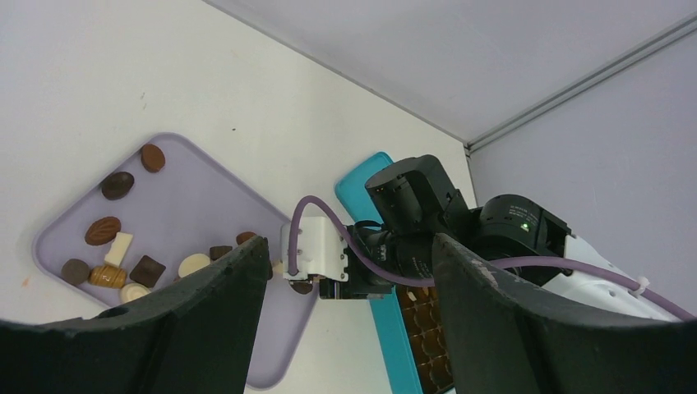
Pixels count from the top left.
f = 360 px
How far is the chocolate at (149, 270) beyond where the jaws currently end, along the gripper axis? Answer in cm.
10.3

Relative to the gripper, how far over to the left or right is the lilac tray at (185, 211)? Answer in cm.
left by 20.9

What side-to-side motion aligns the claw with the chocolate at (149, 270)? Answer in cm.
left by 21.9

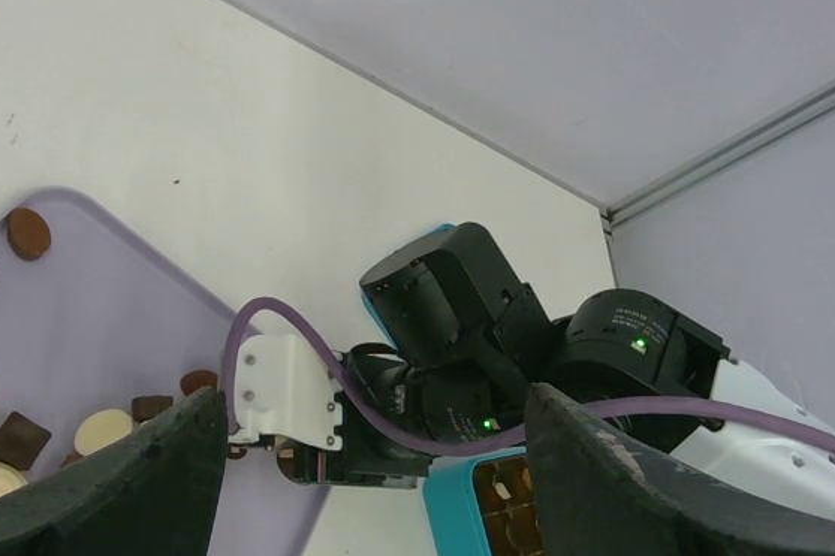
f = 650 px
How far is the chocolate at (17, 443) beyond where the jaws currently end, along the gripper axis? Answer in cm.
10.5

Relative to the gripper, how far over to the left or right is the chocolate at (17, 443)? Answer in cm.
left by 21.3

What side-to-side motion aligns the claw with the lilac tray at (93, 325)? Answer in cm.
left by 19.7

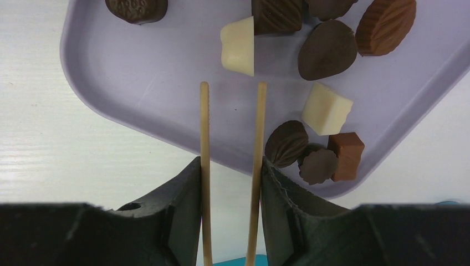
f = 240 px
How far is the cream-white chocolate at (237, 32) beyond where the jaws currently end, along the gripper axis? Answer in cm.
3.4

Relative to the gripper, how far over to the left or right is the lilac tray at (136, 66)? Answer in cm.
left by 5.7

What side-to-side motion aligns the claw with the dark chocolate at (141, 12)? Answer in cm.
left by 4.4

